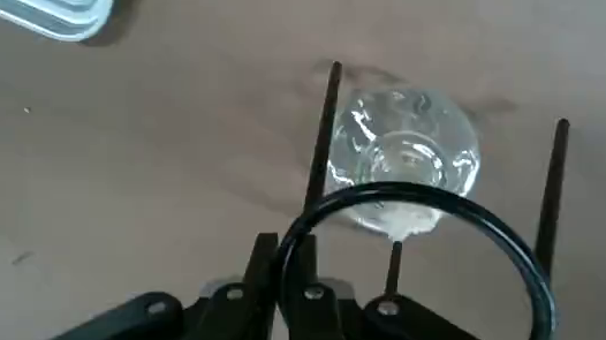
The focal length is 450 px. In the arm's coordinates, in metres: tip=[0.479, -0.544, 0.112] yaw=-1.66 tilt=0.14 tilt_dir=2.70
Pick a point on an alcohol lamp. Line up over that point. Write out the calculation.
Alcohol lamp: pixel (406, 158)
Going straight down, the gripper lands at: (310, 149)
Gap right in the image ≈ 0.048 m
Gap up in the image ≈ 0.016 m (as if seen from straight overhead; perspective puts the point's pixel below the landing spot)
Image right, in the arm's axes = (cos(yaw), sin(yaw)) = (cos(-1.66), sin(-1.66)) = (-0.089, -0.996)
Image up, in the arm's axes = (-sin(yaw), cos(yaw)) = (0.996, -0.089)
Move = gap right × image right + gap up × image up = 0.048 × (-0.089, -0.996) + 0.016 × (0.996, -0.089) = (0.012, -0.049) m
Goal = tip + move = (0.479, -0.544) + (0.012, -0.049) = (0.491, -0.593) m
Length of the move = √(0.012² + (-0.049)²) = 0.050 m
Lined up already (within 0.02 m)? 0.050 ≥ 0.02, so no
